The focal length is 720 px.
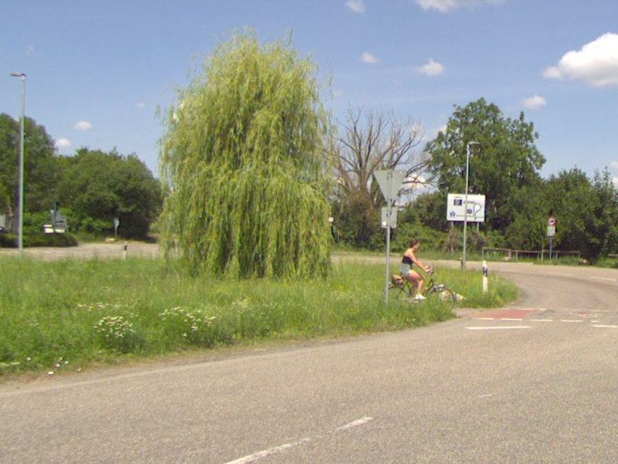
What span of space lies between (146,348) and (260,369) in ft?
6.61

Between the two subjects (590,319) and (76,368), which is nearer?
(76,368)

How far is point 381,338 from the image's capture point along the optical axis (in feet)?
39.6

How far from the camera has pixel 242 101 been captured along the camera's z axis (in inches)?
1064

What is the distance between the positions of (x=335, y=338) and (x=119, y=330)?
3750 mm

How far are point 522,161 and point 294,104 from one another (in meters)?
46.9

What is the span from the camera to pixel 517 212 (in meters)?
68.0

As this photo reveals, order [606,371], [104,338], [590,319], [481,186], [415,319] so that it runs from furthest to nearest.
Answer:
[481,186]
[590,319]
[415,319]
[104,338]
[606,371]

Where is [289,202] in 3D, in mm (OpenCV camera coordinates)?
(-673, -1032, 26964)

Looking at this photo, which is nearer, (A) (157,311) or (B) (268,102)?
(A) (157,311)

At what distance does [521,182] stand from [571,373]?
65.8 meters

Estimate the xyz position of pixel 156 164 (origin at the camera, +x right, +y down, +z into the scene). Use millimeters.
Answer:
(-6127, -2614, 29832)

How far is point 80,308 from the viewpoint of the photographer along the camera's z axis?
11921mm

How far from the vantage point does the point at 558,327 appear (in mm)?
14047

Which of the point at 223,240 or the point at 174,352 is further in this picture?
the point at 223,240

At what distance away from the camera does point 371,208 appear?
69843mm

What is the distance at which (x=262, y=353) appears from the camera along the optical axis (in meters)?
10.4

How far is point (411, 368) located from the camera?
29.3 ft

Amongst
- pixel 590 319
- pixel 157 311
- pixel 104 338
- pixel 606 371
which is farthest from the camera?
pixel 590 319

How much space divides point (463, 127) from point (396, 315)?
58943 mm

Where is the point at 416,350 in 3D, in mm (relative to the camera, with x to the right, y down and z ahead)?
(1639, 1718, 10750)

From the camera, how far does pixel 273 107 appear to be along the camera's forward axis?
27552 millimetres

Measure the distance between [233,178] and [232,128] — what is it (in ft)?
7.24
